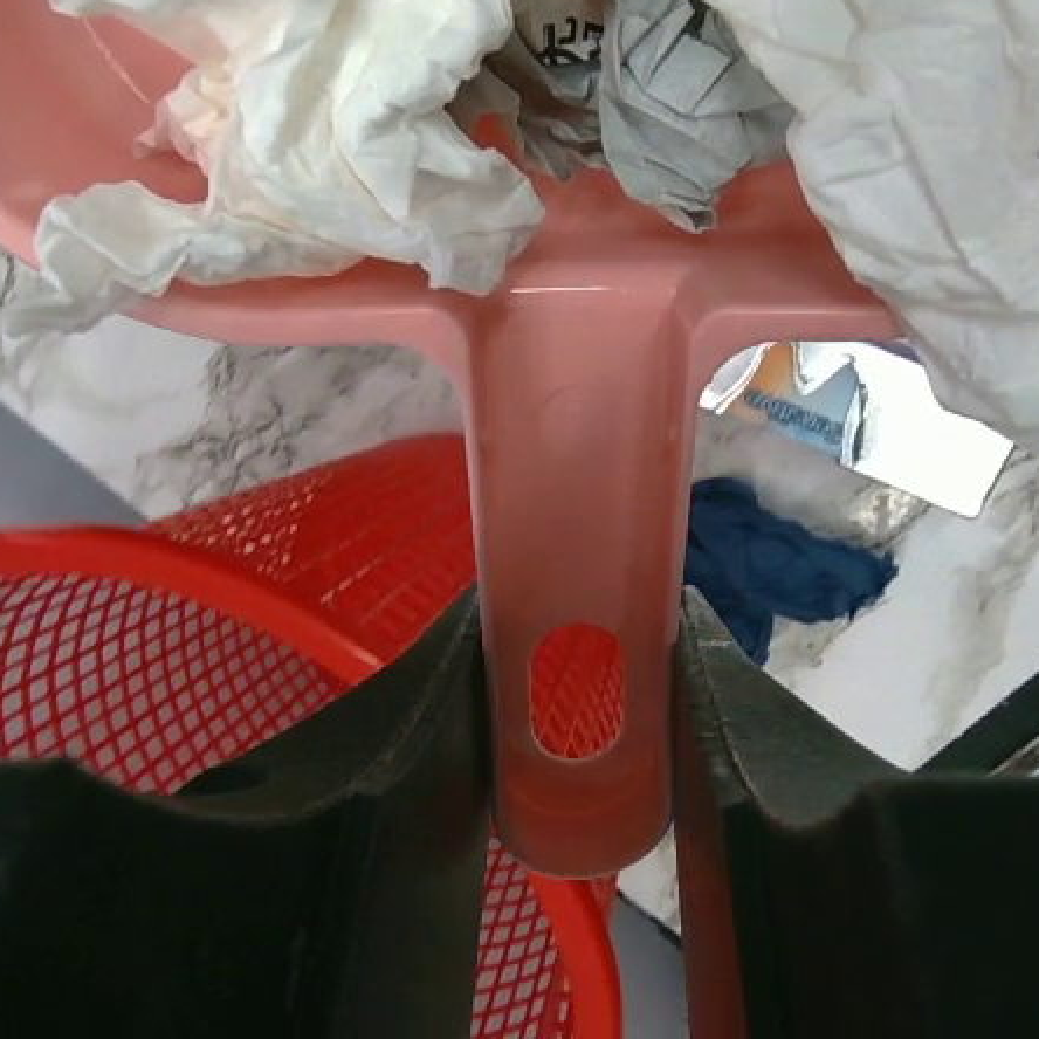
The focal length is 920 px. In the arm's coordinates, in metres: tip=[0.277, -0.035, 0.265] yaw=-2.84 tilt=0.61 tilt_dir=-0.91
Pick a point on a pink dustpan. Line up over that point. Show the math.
Pink dustpan: at (8, 101)
Going straight down, the gripper lands at: (746, 374)
Gap right in the picture ~ -0.051 m
Gap up in the picture ~ 0.074 m
Picture right, in the arm's axes = (cos(yaw), sin(yaw)) = (cos(-2.84), sin(-2.84)) = (-0.955, -0.297)
Picture up, in the arm's axes = (-sin(yaw), cos(yaw)) = (0.297, -0.955)
Move = gap right * picture right + gap up * picture up = -0.051 * (-0.955, -0.297) + 0.074 * (0.297, -0.955) = (0.071, -0.056) m
Target = tip + move = (0.277, -0.035) + (0.071, -0.056) = (0.348, -0.091) m
Length of the move = sqrt(0.071**2 + (-0.056)**2) = 0.090 m
Lined up before the move (within 0.02 m)? 0.090 >= 0.02, so no
